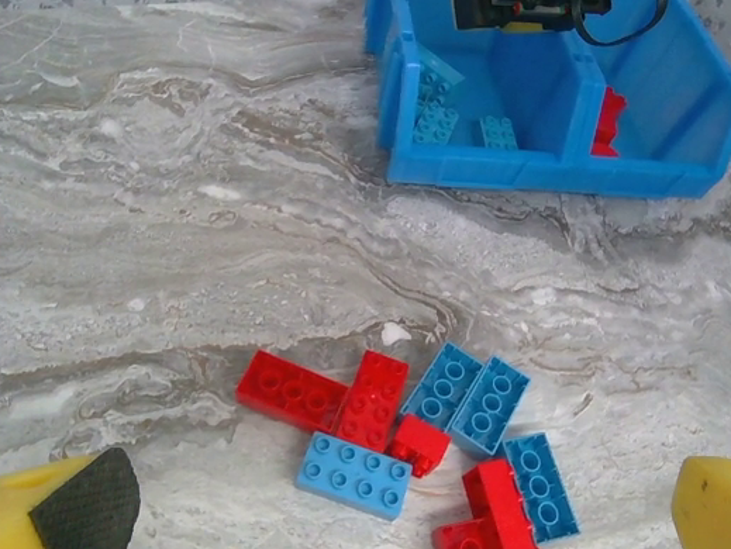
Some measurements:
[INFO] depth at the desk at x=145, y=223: 421 mm
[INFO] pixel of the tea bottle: no tea bottle in view
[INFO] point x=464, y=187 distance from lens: 498 mm
